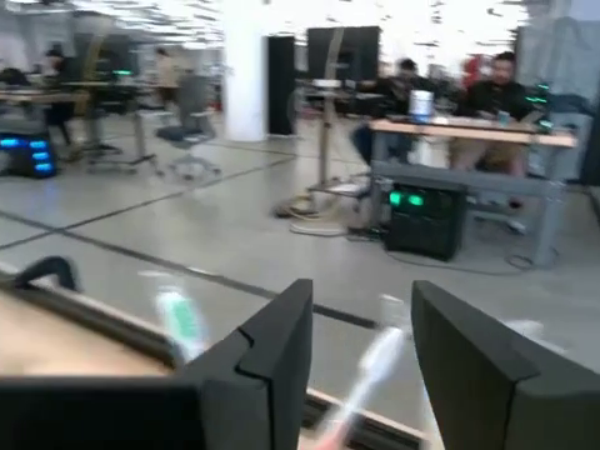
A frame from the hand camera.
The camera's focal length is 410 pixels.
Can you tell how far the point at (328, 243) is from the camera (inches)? The point at (328, 243) sits about 117.2 inches away.
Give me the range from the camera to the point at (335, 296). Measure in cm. 226.9 centimetres from the camera.
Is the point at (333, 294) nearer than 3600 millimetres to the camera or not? Yep.
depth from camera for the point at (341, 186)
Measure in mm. Approximately 3865 millimetres.
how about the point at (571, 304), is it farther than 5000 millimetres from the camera Nope.
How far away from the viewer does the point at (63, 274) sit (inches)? Its depth is about 23.2 inches.
